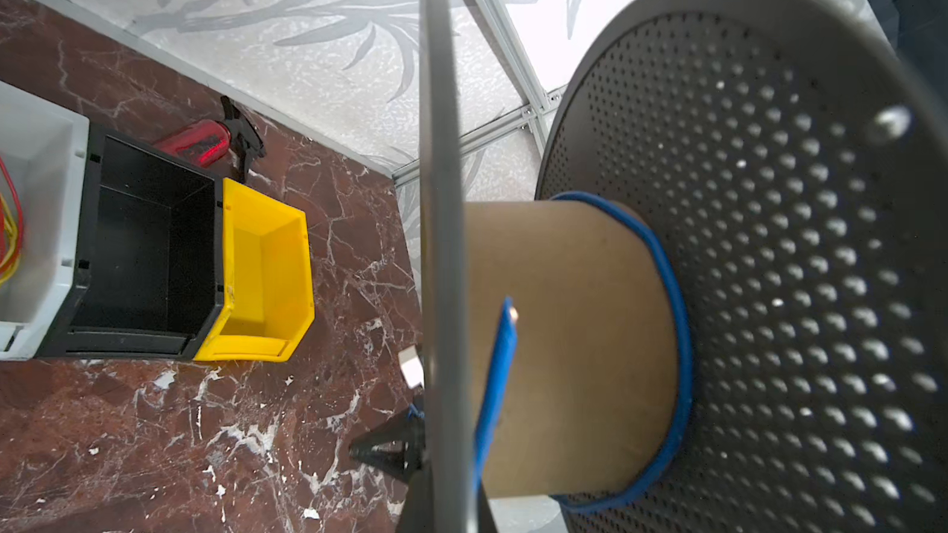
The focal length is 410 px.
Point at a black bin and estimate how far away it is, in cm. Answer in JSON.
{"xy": [144, 299], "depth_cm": 41.4}
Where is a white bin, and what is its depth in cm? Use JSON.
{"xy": [35, 131], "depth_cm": 32.8}
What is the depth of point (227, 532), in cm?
42.2
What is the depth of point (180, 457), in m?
0.402
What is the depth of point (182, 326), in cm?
41.4
